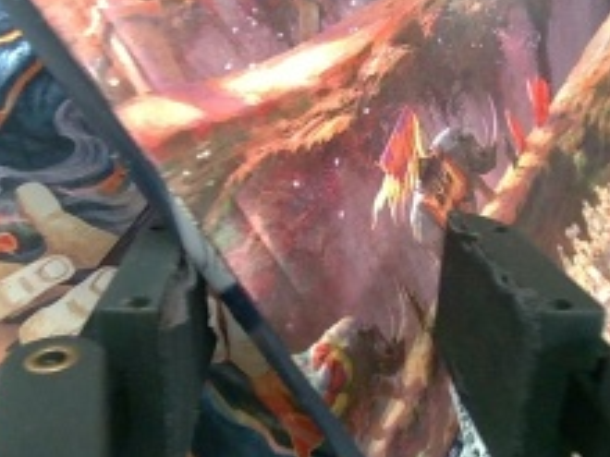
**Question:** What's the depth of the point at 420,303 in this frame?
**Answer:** 9.9 centimeters

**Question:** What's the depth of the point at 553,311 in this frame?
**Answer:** 7.1 centimeters

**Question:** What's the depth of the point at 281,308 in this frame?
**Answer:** 9.4 centimeters

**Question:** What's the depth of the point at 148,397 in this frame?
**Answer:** 7.7 centimeters

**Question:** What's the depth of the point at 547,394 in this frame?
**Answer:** 7.3 centimeters

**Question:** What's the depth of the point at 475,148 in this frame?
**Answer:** 11.2 centimeters

